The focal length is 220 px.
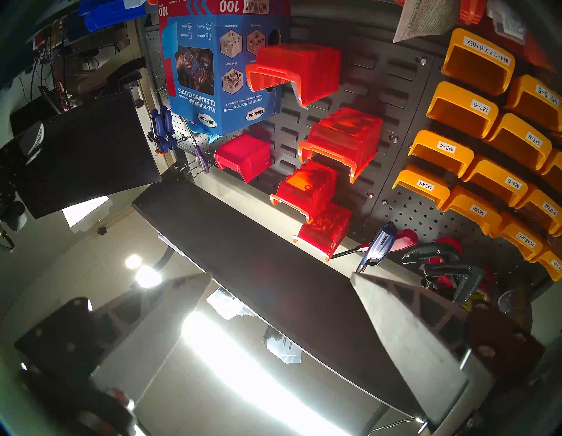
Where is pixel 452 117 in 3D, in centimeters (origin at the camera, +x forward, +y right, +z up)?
(30.7, 28.8, 17.0)

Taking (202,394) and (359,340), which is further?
(202,394)

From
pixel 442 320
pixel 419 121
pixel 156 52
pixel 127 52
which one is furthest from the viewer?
pixel 127 52

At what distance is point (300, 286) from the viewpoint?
0.741 meters

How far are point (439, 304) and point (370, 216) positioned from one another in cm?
51.9

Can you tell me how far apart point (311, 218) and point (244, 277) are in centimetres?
39.4

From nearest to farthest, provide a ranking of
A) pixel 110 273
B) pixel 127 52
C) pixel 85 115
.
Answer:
pixel 85 115 < pixel 127 52 < pixel 110 273

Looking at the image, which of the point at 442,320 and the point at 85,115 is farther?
the point at 85,115

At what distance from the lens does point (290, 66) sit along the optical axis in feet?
0.951

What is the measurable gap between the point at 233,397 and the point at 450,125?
6.928ft

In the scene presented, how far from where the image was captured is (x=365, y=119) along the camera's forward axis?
36.7 cm

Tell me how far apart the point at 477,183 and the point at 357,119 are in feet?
0.822

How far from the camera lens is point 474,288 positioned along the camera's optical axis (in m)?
0.330

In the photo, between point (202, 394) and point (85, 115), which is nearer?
point (85, 115)

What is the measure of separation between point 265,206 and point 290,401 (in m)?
0.787

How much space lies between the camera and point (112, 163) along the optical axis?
2.317 feet

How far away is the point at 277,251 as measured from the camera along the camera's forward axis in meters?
0.837

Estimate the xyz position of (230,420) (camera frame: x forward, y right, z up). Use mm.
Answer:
(1407, -394, -1576)

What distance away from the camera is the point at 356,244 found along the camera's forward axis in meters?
0.671

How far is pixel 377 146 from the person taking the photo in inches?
17.04

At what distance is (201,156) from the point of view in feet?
2.359

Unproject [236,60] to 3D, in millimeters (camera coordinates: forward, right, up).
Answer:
(325, -73, 263)

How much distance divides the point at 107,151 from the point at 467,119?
1007 millimetres
